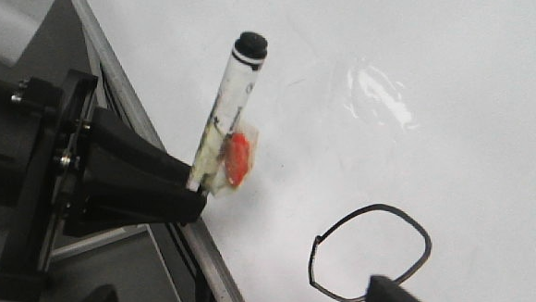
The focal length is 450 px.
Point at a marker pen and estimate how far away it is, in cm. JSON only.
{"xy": [249, 51], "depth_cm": 18.9}
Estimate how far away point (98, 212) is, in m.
0.231
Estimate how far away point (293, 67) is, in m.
0.312
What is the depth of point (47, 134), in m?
0.209
